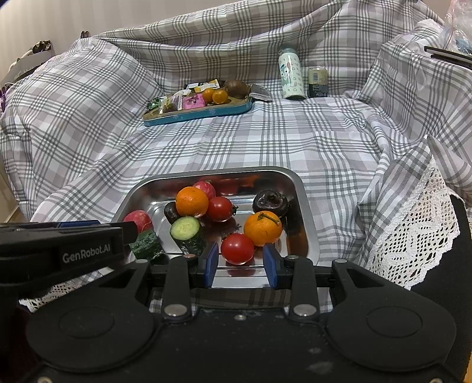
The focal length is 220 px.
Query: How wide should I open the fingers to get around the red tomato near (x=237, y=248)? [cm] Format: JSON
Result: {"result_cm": 3.4}
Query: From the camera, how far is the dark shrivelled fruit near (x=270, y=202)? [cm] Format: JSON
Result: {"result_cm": 27.0}
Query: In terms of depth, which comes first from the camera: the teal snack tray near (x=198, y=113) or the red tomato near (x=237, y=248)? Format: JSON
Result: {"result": "red tomato"}
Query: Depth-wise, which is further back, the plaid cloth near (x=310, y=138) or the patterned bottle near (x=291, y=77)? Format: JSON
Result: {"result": "patterned bottle"}
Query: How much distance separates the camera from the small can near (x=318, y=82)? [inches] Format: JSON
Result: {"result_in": 21.1}
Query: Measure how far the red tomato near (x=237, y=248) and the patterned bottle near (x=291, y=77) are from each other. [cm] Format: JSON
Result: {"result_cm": 51.6}
